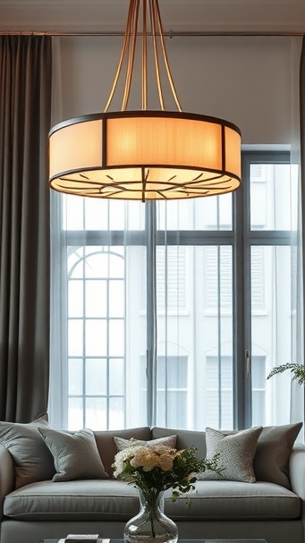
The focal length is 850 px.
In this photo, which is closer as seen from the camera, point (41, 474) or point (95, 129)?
point (95, 129)

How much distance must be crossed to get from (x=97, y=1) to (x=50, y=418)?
2793 millimetres

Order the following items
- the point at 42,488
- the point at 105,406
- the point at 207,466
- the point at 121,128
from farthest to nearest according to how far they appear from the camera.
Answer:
the point at 105,406 → the point at 42,488 → the point at 207,466 → the point at 121,128

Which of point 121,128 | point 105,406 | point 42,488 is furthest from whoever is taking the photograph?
point 105,406

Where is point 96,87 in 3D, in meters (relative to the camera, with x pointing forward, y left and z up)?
(5.82, 0.38, 1.25)

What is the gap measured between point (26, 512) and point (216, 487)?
1.05 metres

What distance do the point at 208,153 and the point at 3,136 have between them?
3006mm

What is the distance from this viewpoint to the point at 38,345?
5.51 meters

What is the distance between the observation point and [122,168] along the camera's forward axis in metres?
2.89

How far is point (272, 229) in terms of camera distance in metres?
5.90

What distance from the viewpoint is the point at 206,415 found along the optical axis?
18.7 ft

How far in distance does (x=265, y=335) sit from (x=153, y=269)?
884 millimetres

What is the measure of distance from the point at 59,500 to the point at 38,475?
409 mm

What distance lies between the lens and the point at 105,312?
225 inches

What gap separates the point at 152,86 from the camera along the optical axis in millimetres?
5775

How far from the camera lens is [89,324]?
5.71 metres

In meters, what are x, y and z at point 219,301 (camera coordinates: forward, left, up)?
(5.79, -0.45, -0.20)

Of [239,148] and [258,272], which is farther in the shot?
[258,272]

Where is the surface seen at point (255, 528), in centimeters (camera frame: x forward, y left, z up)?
(458, -55, -138)

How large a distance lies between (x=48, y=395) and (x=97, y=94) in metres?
2.06

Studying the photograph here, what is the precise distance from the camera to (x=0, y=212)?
5.60m

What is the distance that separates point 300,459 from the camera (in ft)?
15.7
